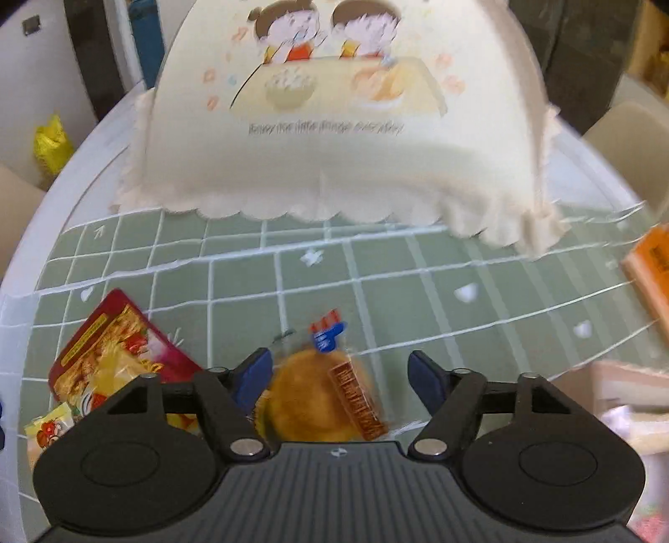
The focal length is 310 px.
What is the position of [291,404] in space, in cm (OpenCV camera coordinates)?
(-2.3, 6.0, 14.2)

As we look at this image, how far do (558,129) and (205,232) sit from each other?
22.67 inches

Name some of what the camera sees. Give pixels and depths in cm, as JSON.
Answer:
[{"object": "round wrapped pastry", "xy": [309, 392], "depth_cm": 14.4}, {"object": "green grid mat", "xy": [376, 292], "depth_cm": 20.2}, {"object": "red snack packet", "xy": [108, 355], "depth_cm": 15.6}, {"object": "cream food cover", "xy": [334, 138], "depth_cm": 21.8}]

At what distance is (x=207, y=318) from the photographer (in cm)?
18.8

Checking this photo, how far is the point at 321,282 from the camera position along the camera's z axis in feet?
0.67

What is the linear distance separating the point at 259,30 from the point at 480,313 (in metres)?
0.28

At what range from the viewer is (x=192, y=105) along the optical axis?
214 mm

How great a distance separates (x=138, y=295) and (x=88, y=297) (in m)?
0.06

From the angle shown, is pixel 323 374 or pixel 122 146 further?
pixel 122 146

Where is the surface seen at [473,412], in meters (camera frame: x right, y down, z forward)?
(0.034, 0.033, 0.068)

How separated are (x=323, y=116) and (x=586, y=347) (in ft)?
0.88

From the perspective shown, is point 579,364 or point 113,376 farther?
point 579,364

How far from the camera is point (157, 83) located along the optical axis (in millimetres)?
204

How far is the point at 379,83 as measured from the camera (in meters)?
0.20

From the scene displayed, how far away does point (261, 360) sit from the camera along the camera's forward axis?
0.12m

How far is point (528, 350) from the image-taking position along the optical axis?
177 millimetres

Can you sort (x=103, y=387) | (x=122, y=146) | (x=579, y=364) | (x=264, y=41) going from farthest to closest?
(x=122, y=146)
(x=264, y=41)
(x=579, y=364)
(x=103, y=387)

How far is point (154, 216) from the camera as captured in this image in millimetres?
240
